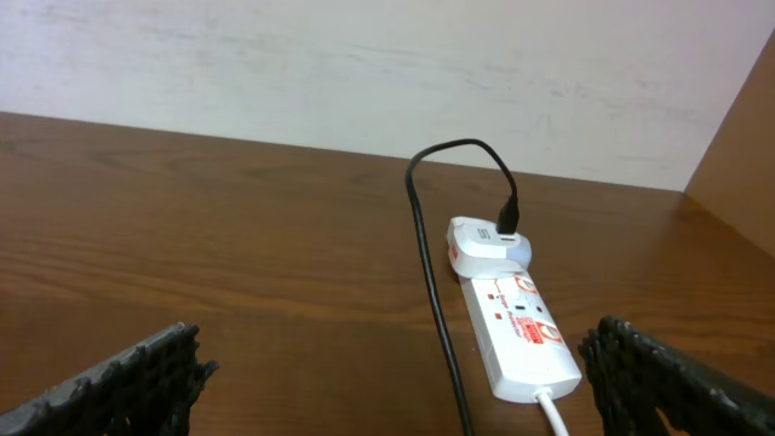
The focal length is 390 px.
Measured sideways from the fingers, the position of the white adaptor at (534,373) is 10.3cm right.
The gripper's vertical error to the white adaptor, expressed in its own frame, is 14.0cm down.
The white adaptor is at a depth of 27.0cm.
